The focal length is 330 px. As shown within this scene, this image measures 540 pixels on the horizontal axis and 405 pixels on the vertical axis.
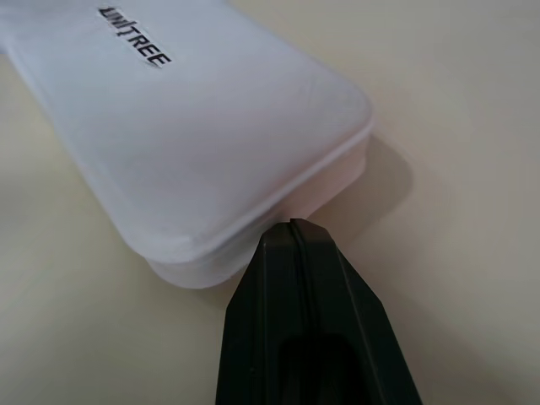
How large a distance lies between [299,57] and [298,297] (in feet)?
0.27

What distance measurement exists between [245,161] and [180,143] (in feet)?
0.07

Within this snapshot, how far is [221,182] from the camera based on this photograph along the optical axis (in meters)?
0.09

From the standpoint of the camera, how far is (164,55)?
0.381 ft

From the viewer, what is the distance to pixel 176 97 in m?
0.10

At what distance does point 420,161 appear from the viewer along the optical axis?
4.72 inches

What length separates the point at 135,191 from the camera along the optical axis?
0.09 metres

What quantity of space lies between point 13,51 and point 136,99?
0.06 metres

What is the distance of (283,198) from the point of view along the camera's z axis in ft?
0.28

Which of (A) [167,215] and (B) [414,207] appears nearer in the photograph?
(A) [167,215]

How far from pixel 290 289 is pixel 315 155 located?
3.9cm

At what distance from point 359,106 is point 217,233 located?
2.20 inches

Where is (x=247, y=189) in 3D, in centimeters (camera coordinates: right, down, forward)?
(-0.4, -0.3, 8.3)

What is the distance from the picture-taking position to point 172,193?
0.08m

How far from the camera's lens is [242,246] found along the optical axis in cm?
8.6

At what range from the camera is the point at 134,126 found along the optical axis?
0.326 ft

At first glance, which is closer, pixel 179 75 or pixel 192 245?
pixel 192 245

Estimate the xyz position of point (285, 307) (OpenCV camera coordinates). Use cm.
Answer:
(0.4, 1.9, 6.1)

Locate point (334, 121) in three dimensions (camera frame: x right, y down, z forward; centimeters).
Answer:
(2.0, -2.3, 9.4)

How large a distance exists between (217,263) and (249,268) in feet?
0.05
